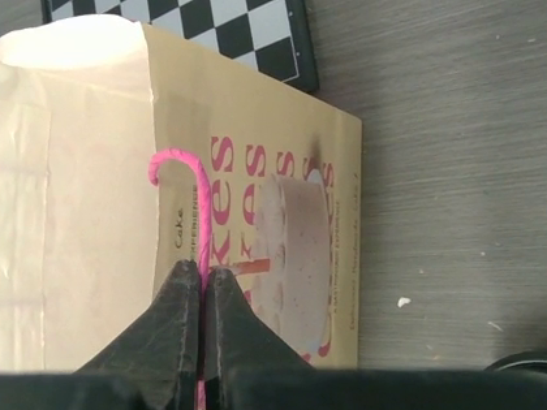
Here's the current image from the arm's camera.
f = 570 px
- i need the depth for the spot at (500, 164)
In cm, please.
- 41.0 centimetres
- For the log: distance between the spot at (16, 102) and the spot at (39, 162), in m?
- 0.033 metres
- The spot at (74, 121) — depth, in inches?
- 10.7 inches
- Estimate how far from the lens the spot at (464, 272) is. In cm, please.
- 41.9 centimetres
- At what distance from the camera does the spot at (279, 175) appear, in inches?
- 12.2 inches
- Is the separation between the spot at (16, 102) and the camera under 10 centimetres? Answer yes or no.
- no
